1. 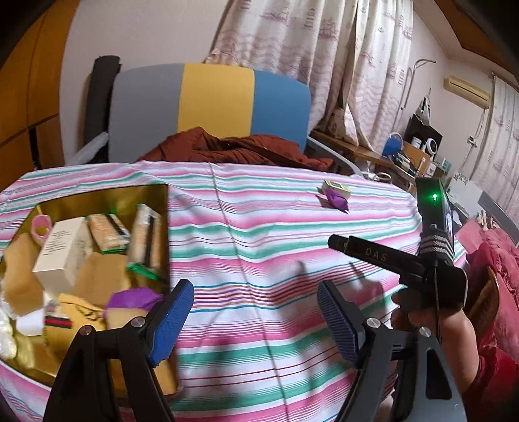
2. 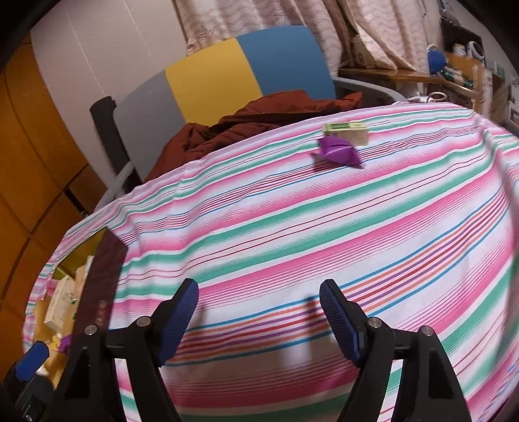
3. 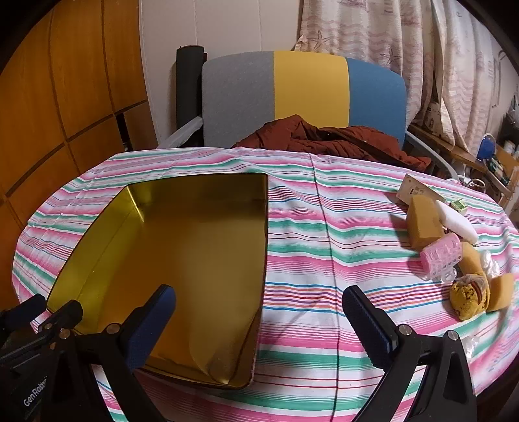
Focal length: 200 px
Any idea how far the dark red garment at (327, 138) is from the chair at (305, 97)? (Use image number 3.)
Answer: Straight line: 40.6 cm.
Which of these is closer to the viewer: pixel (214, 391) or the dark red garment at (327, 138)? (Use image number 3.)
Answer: Pixel (214, 391).
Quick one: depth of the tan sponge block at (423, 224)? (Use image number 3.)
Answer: Roughly 21.7 cm from the viewpoint.
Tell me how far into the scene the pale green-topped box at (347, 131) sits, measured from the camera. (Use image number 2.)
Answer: I'd estimate 25.5 cm.
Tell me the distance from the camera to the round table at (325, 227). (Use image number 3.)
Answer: 27.6 cm.
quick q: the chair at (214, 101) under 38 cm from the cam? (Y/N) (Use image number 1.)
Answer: N
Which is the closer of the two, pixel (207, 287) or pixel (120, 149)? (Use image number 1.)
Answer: Closer: pixel (207, 287)
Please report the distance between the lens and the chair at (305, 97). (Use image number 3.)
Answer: The depth is 80.8 cm.
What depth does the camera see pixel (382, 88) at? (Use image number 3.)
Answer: About 71.3 cm.
